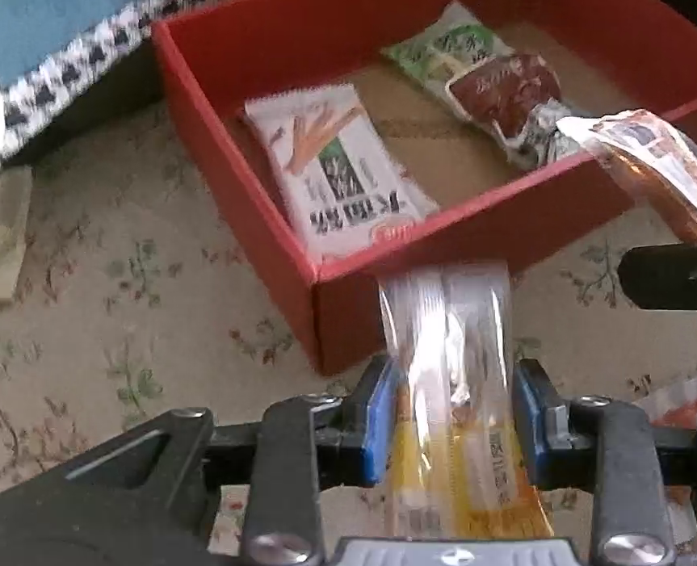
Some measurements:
1. which of the spot at (x=484, y=245) and the spot at (x=687, y=245) does the camera see from farther away
I think the spot at (x=484, y=245).
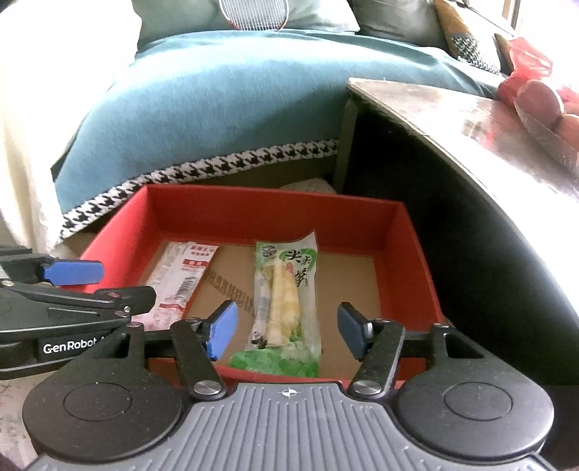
2. which of the spot at (x=466, y=271) and the spot at (x=196, y=94) does the camera see from farther away
I think the spot at (x=196, y=94).
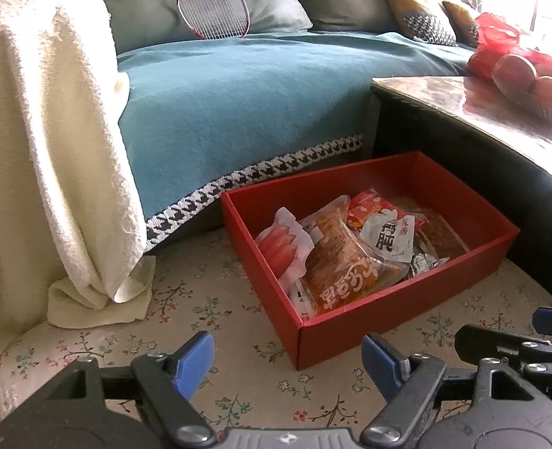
3. which of the spot at (x=160, y=188) and the spot at (x=458, y=203) does the camera see from farther away
I think the spot at (x=458, y=203).
